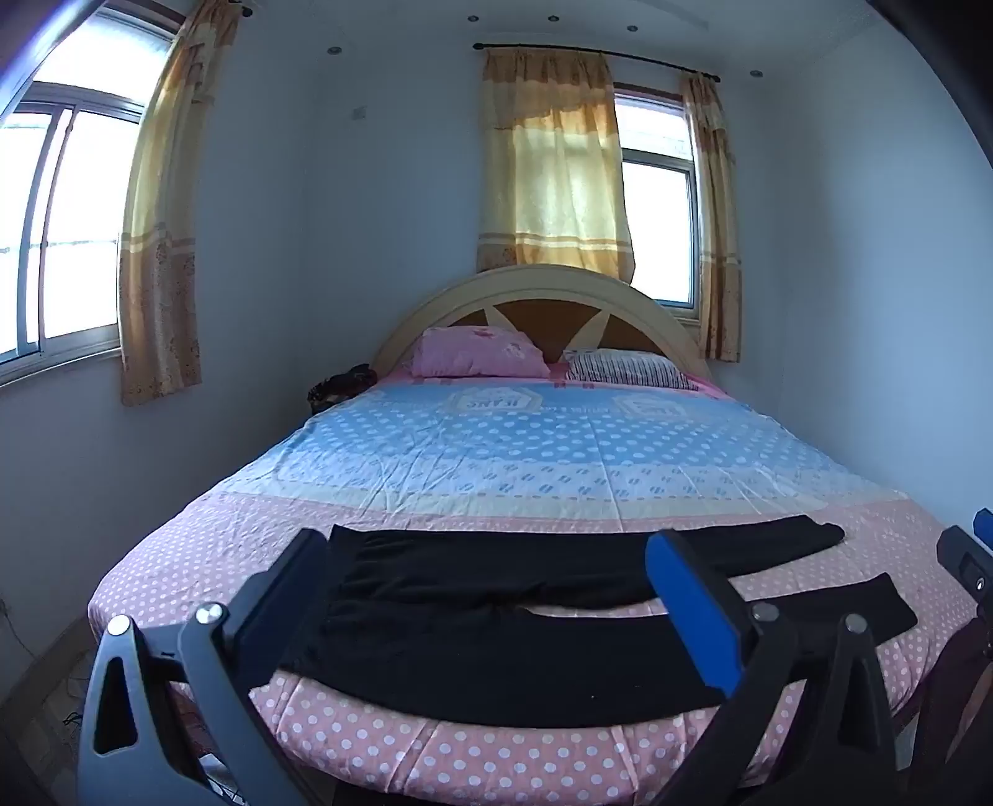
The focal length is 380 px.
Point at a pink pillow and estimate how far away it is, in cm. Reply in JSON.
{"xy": [446, 351], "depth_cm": 158.3}
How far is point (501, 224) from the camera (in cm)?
178.7
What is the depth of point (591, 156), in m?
1.640
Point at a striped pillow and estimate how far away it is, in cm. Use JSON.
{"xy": [632, 367], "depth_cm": 161.3}
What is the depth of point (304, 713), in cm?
23.0
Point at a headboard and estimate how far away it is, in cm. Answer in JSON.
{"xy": [566, 309], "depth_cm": 186.9}
